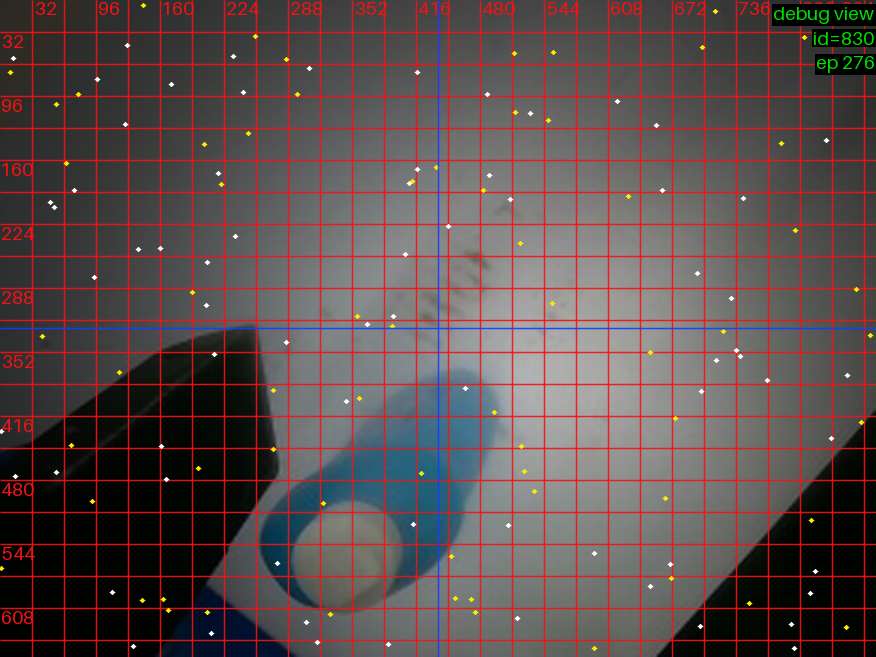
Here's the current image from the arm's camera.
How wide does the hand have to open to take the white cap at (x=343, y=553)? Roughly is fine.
33 millimeters
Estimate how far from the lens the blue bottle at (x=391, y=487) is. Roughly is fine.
219 millimeters
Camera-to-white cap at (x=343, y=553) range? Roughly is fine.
194 millimeters
